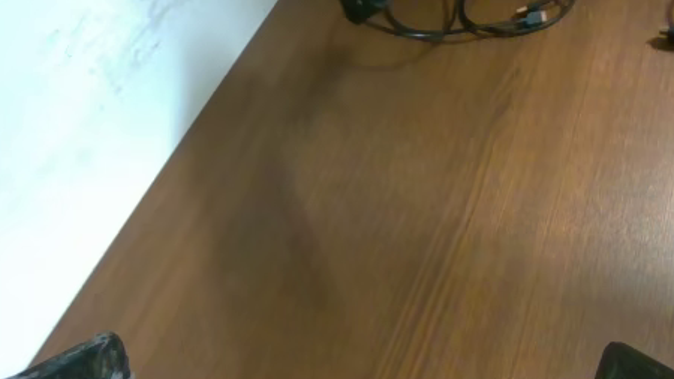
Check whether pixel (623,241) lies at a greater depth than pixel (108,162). no
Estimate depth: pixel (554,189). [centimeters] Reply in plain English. Roughly 45.3cm from the viewpoint.
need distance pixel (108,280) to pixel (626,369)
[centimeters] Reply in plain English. My estimate is 60.3cm.
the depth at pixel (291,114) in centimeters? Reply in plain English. The depth is 64.5cm.
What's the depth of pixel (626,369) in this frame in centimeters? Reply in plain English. About 8.2cm.
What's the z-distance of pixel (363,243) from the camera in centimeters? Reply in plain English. Roughly 49.6cm from the viewpoint.
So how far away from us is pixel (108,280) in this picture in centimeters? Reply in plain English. Approximately 58.9cm.
